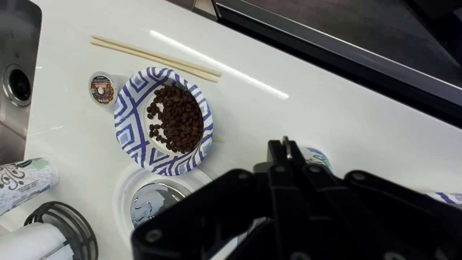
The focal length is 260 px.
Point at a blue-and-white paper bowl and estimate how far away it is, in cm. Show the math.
Location: (166, 163)
Opposite edges: (118, 94), (208, 151)
Size in the image = √((208 − 118)² + (151 − 94)²) = 107 px
Actual size ≈ 14.9 cm
Distance from the camera = focal length × actual size ÷ size in the image = 260 × 14.9 ÷ 107 = 36.2 cm
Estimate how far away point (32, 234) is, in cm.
47.3
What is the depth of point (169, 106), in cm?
38.5
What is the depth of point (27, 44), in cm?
48.5
